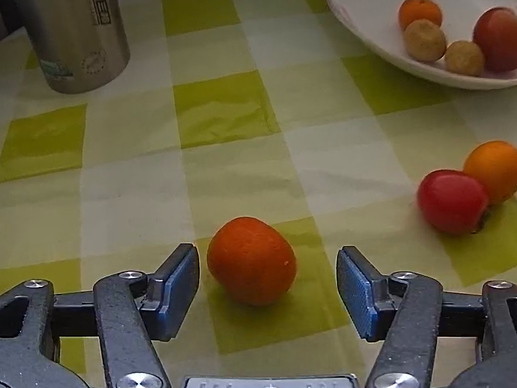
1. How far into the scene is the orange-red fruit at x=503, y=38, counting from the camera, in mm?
Depth: 240 mm.
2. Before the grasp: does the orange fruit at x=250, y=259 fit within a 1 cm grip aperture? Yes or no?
no
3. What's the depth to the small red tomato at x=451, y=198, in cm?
Maybe 18.5 cm.
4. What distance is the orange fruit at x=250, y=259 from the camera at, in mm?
It's about 156 mm away.
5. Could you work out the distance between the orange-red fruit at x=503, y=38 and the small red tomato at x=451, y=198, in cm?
Roughly 12.7 cm.
